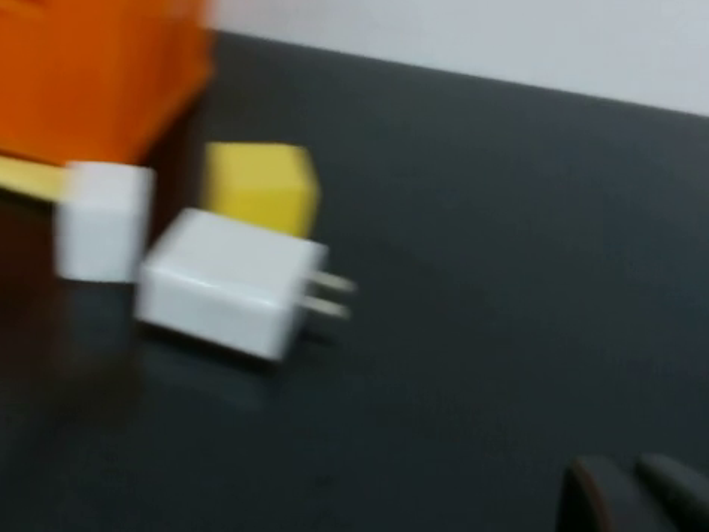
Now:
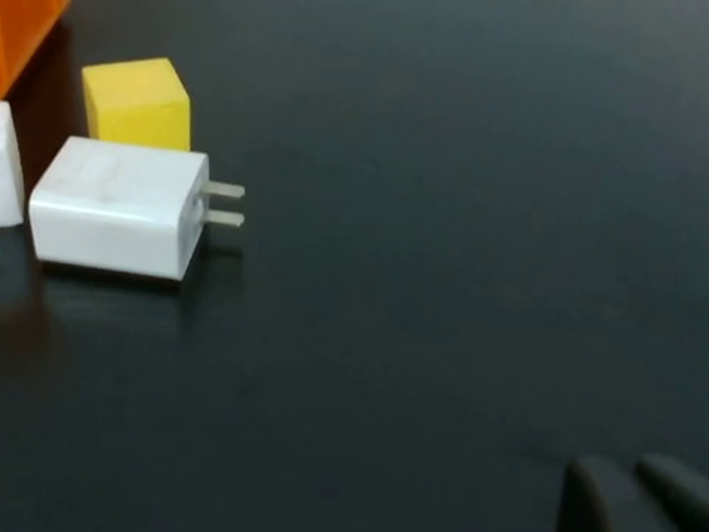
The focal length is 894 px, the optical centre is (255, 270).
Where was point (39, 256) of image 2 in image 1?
[149, 318]
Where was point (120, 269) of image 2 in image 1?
[221, 344]
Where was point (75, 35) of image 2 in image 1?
[206, 104]
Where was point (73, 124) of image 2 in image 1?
[194, 192]
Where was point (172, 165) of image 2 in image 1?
[288, 251]
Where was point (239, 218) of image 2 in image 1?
[344, 311]
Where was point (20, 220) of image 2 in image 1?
[131, 279]
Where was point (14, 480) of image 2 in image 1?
out of view
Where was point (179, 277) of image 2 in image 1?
[278, 359]
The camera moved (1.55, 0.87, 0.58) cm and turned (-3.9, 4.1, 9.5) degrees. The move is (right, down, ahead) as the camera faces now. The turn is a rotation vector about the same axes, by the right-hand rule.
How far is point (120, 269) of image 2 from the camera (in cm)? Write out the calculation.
Match in image 1: (221, 344)
Lens distortion: small
With the camera's turn undone = (221, 344) rotated by (3.9, -4.1, -9.5) degrees = (165, 293)
Parallax in x = 165 - 120 = 45 px
Pixels from centre = 165 - 255 = -90 px
Depth = (focal length * move right - pixels from centre * move ahead) / parallax = (894 * 1.55 - (-90) * 0.58) / 45 = (1385.7 - (-52.2)) / 45 = 1437.9 / 45 = 32.0 cm
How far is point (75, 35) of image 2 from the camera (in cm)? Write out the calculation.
Match in image 1: (206, 104)
Lens distortion: small
With the camera's turn undone = (206, 104) rotated by (3.9, -4.1, -9.5) degrees = (108, 55)
Parallax in x = 108 - 75 = 33 px
Pixels from centre = 108 - 255 = -147 px
Depth = (focal length * move right - pixels from centre * move ahead) / parallax = (894 * 1.55 - (-147) * 0.58) / 33 = (1385.7 - (-85.26)) / 33 = 1470.96 / 33 = 44.6 cm
